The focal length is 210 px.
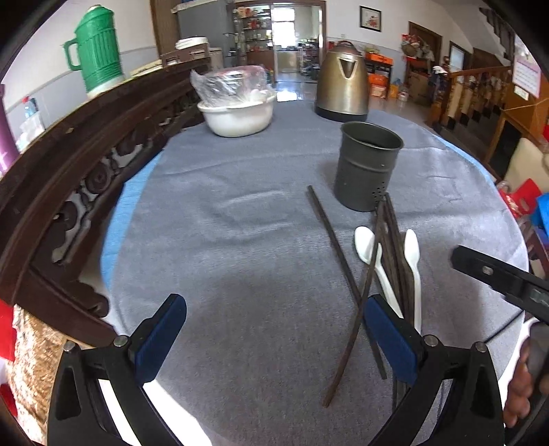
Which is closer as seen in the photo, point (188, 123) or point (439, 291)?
point (439, 291)

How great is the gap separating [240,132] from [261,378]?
0.49 metres

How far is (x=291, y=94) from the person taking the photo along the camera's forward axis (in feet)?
9.18

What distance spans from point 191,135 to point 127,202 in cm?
28.2

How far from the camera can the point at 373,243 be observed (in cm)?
26.8

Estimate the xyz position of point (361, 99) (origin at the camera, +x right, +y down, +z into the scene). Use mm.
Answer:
(245, -380, 461)

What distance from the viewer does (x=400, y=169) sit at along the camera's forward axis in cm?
38.2

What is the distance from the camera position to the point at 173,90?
0.42 meters

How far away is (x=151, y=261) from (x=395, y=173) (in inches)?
18.53

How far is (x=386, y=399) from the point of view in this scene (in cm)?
14.6

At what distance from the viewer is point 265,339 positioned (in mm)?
202

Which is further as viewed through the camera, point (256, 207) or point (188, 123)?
point (188, 123)

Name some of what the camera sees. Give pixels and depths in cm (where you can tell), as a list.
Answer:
- carved dark wooden rail (69,165)
- brass kettle (343,86): 44.6 cm
- green thermos (98,48)
- spoons (363,242): 26.9 cm

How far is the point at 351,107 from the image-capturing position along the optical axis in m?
0.48

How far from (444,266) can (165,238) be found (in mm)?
422

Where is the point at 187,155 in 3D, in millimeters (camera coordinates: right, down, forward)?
(-203, -190, 444)

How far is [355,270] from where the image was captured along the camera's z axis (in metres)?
0.25

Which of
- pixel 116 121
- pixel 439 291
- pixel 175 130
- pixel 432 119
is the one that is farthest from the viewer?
pixel 432 119
